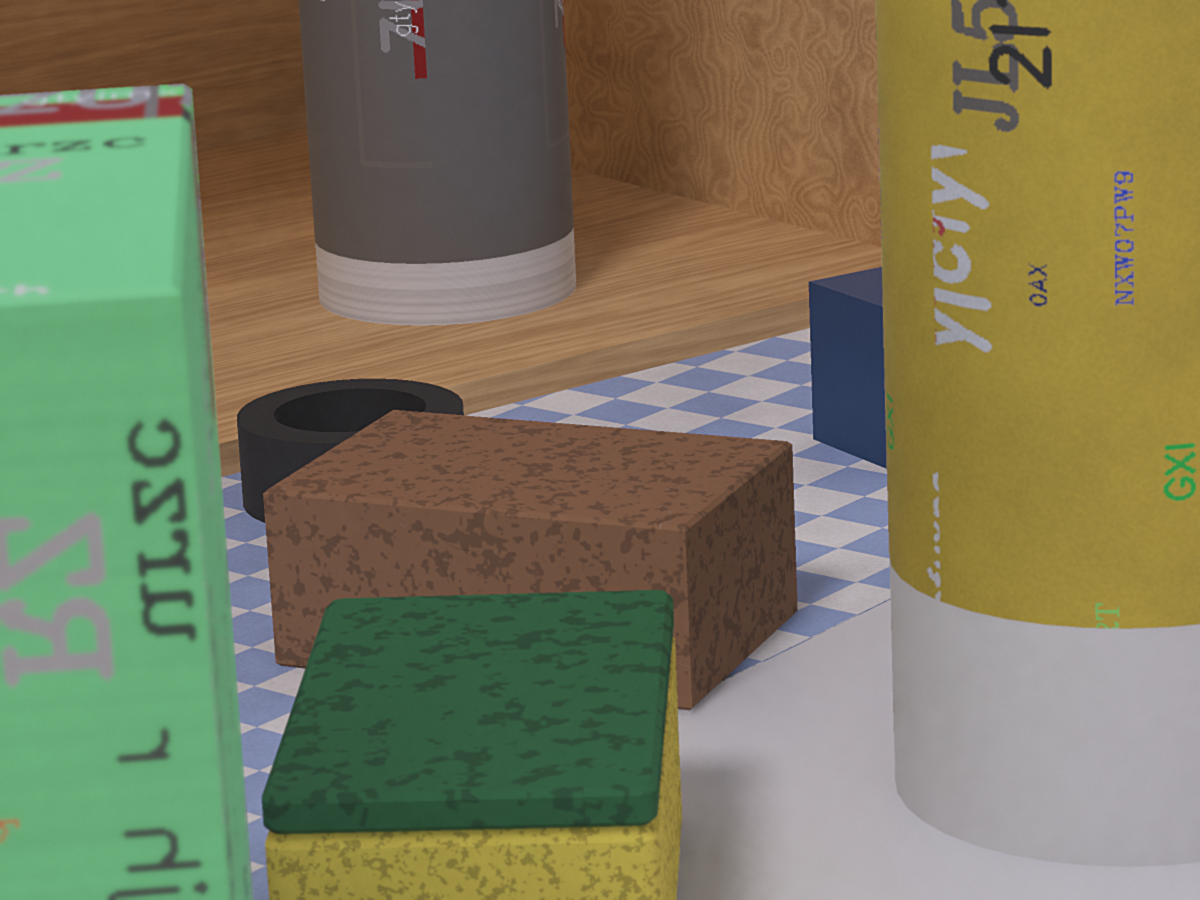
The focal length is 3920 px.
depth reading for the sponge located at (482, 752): 56.9 cm.
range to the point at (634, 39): 104.2 cm.
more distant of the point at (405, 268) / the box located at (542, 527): The point at (405, 268).
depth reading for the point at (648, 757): 56.4 cm.
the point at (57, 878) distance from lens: 36.0 cm.
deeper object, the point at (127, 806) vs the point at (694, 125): The point at (694, 125).
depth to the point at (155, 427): 34.9 cm.
